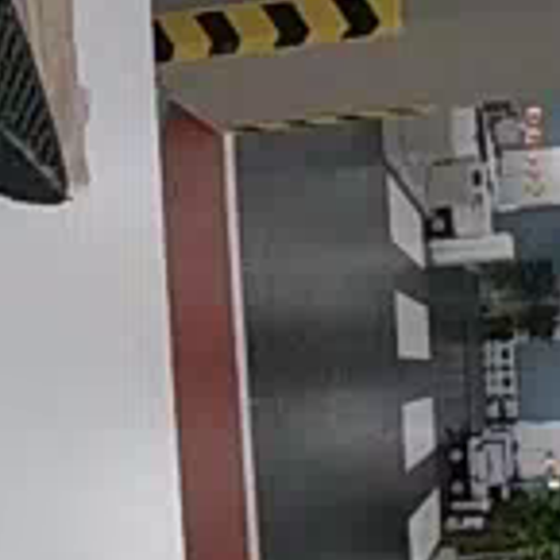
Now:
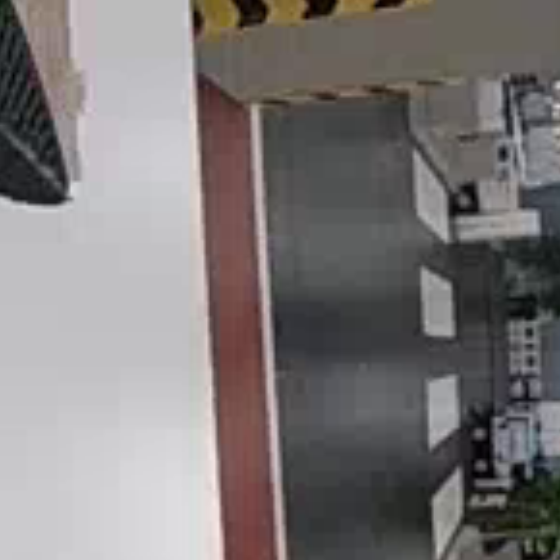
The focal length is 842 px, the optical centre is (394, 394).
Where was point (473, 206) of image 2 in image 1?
[447, 230]
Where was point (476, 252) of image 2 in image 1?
[452, 275]
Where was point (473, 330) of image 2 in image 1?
[448, 352]
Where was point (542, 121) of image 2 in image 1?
[515, 146]
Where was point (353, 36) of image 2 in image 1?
[325, 65]
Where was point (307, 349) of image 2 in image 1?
[281, 372]
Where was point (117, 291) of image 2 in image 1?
[77, 330]
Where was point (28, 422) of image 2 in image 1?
out of view
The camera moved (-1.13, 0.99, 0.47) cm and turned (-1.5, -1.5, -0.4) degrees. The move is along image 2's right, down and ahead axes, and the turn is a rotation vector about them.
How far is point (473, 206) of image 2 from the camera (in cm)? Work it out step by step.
Match in image 1: (447, 230)
Lens distortion: small
Without the rotation = (447, 230) rotated by (1.5, 1.5, 0.4) degrees = (471, 207)
Shift in x = 471 − 473 = -2 px, too small to triangulate
Depth ≈ 884.1 cm
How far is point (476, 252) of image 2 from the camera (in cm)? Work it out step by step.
Match in image 1: (452, 275)
Lens distortion: small
Without the rotation = (452, 275) rotated by (1.5, 1.5, 0.4) degrees = (475, 253)
Shift in x = 475 − 476 = -1 px, too small to triangulate
Depth ≈ 937.9 cm
